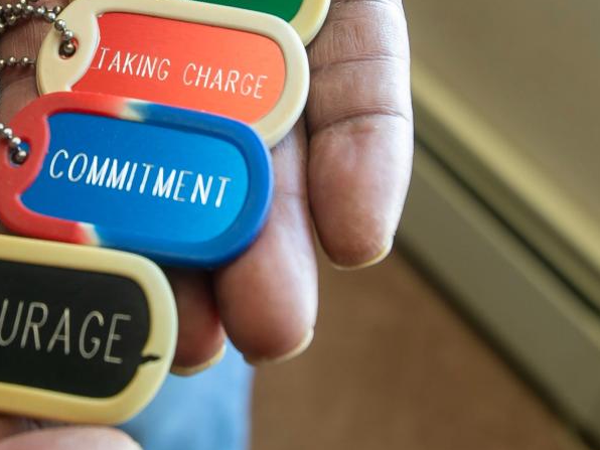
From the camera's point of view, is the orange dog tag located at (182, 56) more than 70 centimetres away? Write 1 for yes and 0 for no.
0

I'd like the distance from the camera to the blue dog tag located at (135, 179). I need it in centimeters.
34.9

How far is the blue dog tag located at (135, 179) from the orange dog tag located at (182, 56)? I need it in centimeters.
3.3

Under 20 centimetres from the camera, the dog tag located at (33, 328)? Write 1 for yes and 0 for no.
0

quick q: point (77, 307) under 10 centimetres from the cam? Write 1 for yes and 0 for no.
0

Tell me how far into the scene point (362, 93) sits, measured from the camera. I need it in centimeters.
34.7

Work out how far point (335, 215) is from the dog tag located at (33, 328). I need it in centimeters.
5.8

